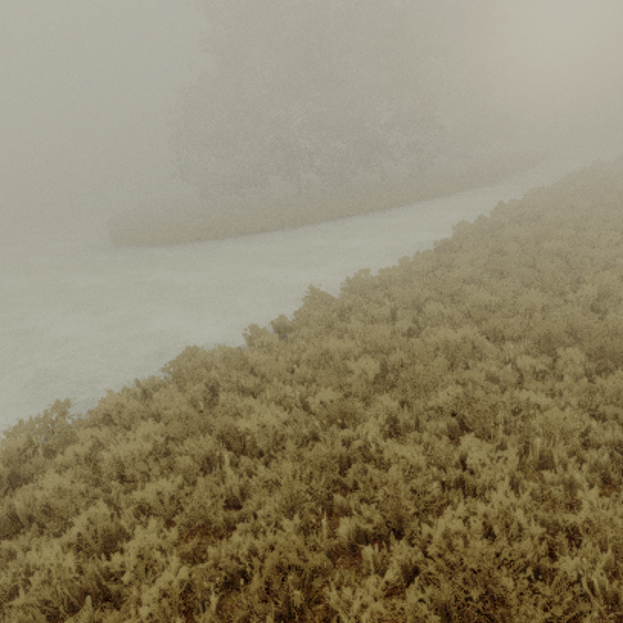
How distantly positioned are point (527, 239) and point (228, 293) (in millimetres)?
9713

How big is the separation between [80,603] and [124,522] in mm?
846

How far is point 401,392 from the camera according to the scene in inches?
277

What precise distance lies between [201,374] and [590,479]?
6.15 m

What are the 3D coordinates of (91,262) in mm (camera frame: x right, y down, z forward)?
(-11756, -2604, 27078)

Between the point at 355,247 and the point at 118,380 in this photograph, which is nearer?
the point at 118,380

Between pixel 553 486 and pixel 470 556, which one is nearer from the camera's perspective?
pixel 470 556

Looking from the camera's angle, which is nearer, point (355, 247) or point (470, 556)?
point (470, 556)

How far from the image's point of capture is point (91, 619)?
4.35 m

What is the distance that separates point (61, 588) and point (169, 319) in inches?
428

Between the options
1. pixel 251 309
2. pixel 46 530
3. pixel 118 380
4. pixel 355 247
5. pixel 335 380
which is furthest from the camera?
pixel 355 247

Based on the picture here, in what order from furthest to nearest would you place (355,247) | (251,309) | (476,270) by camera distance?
(355,247), (251,309), (476,270)

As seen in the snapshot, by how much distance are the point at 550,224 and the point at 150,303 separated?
13.8m

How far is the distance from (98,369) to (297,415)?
6713 millimetres

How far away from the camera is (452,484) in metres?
5.21

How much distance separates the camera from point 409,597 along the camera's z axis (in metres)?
3.81

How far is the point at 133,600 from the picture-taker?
13.4 feet

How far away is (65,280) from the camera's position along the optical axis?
76.4ft

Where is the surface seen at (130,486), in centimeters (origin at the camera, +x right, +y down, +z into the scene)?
(-227, 221, 629)

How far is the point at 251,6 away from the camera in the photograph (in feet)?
114

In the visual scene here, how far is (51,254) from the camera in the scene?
33.3 metres
